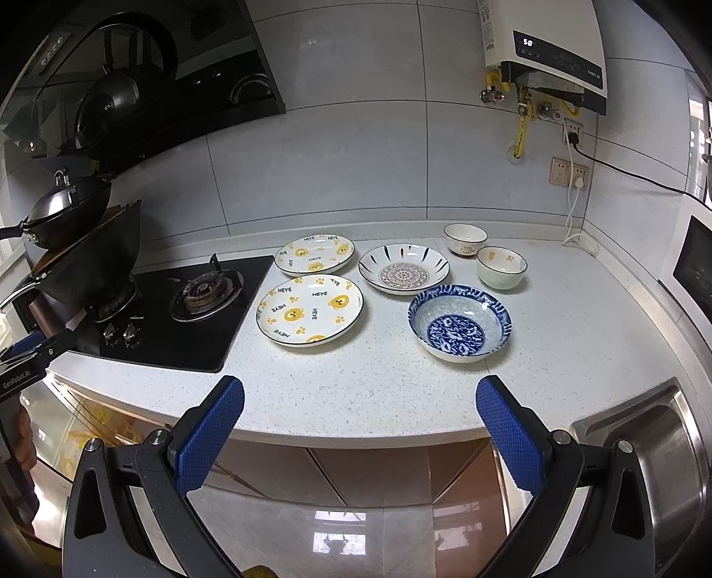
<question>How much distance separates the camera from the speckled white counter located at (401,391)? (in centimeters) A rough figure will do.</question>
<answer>36 centimeters</answer>
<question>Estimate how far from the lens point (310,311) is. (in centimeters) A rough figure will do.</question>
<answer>51 centimeters</answer>
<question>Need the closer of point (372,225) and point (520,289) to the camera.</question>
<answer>Point (520,289)</answer>
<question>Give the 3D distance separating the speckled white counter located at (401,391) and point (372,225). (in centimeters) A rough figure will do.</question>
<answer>48 centimeters</answer>
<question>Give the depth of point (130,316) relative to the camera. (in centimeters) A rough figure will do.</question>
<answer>57 centimeters</answer>
